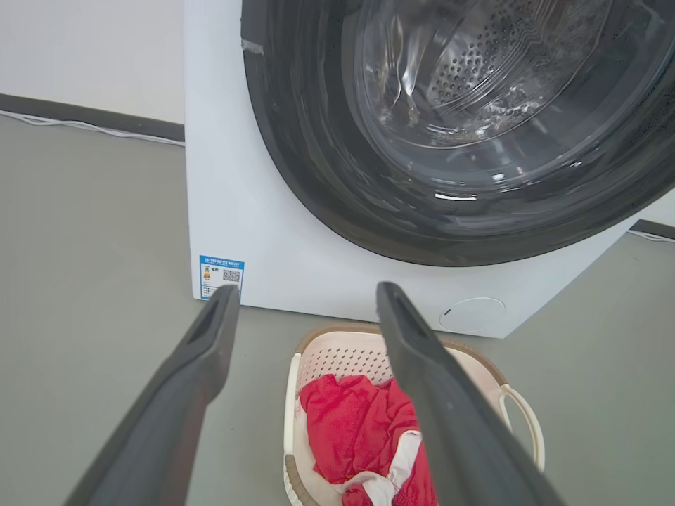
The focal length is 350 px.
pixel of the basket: (329,355)
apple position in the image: not in this picture
